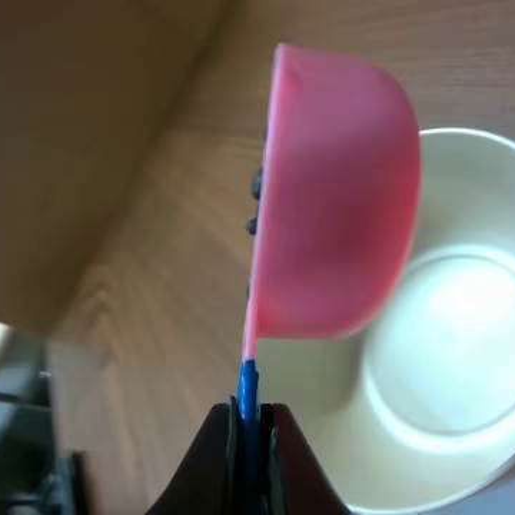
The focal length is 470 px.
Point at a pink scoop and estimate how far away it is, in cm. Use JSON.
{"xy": [341, 150], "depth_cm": 9.1}
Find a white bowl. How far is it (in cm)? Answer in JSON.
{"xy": [424, 398], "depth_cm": 23.2}
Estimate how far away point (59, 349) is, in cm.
87.6
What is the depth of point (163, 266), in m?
0.639
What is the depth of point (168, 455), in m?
0.463
